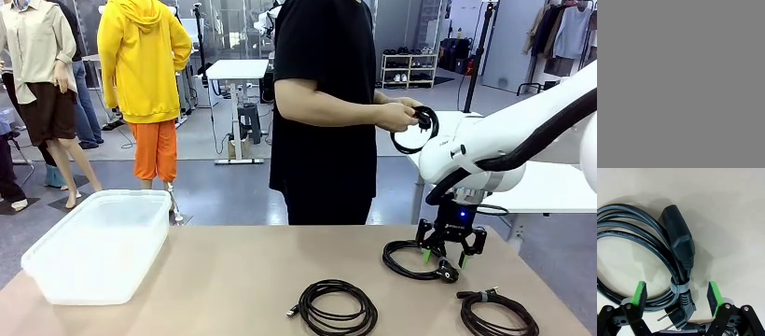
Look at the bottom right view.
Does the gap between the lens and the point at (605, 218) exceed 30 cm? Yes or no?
No
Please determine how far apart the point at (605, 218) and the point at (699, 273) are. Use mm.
Approx. 122 mm
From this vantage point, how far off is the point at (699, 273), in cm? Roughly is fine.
Approx. 15 cm
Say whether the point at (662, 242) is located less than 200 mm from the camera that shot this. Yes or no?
Yes
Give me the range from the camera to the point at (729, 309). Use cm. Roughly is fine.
Approx. 9 cm
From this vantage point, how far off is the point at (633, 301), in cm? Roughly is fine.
Approx. 10 cm
